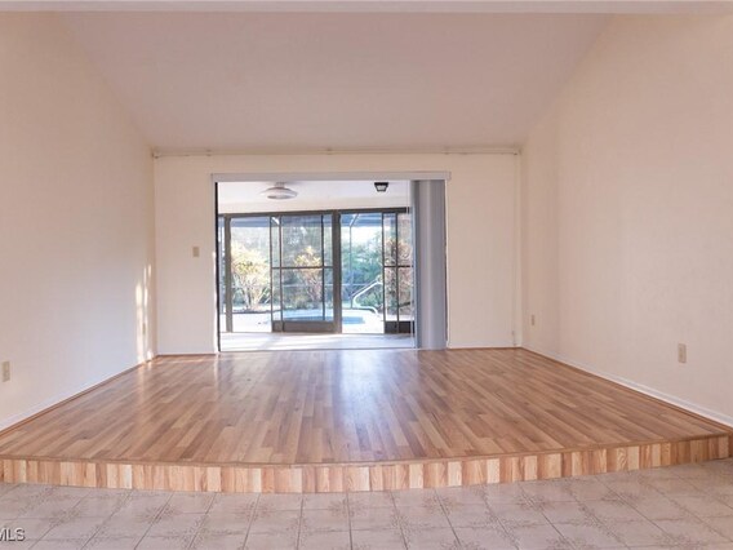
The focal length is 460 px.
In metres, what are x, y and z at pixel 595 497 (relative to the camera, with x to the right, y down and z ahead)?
(1.06, 1.03, 2.17)

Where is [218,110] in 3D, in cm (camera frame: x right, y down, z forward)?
(-145, -161, 443)

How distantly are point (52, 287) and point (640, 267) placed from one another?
4206 mm

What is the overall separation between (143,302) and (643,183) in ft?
15.2

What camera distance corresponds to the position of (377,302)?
8.26m

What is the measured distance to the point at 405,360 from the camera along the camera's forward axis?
4.81 meters

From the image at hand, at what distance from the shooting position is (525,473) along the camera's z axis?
2.33 meters

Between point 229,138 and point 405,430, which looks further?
point 229,138

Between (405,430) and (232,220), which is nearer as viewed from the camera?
(405,430)

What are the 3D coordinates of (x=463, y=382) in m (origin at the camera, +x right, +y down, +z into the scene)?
(0.80, 0.88, 3.80)

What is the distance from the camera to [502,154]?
211 inches

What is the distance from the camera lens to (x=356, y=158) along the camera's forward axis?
204 inches

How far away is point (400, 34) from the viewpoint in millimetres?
3709

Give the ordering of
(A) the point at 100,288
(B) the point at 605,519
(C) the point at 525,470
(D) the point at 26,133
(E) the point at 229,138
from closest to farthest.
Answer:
1. (B) the point at 605,519
2. (C) the point at 525,470
3. (D) the point at 26,133
4. (A) the point at 100,288
5. (E) the point at 229,138

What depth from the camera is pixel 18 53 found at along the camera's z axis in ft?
9.41

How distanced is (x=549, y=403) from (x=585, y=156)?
2.19 metres

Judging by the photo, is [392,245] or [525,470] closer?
[525,470]

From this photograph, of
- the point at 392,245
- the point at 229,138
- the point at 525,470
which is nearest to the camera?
the point at 525,470

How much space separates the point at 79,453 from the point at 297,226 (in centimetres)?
622

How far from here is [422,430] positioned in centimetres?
266

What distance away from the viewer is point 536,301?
5.03 m

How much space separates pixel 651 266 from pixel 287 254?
20.0ft

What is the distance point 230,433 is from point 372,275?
5.74m
